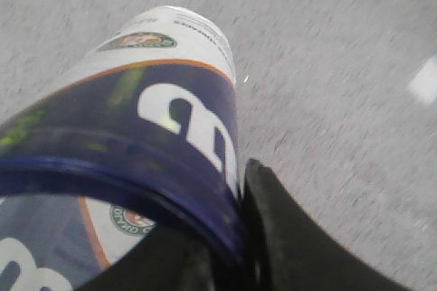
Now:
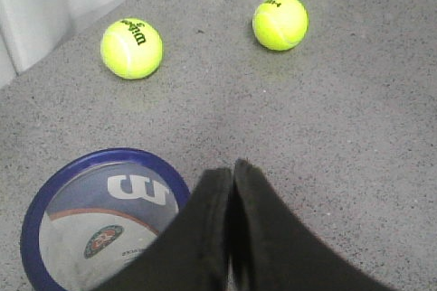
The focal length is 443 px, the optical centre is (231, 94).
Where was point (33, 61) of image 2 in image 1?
out of view
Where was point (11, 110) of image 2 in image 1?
out of view
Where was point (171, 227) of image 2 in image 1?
on the gripper
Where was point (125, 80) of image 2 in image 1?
out of view
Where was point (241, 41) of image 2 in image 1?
out of view
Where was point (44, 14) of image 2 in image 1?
out of view
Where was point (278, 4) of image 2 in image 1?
out of view
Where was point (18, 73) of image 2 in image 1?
out of view
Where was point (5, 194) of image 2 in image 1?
out of view
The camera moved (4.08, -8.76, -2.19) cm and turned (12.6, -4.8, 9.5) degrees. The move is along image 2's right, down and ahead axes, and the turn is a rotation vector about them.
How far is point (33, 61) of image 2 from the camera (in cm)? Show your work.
Same point in image 1: out of view, so can't triangulate
Depth by eye ≈ 52.1 cm
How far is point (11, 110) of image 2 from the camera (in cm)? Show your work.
Same point in image 1: out of view, so can't triangulate
Depth by eye ≈ 48.5 cm
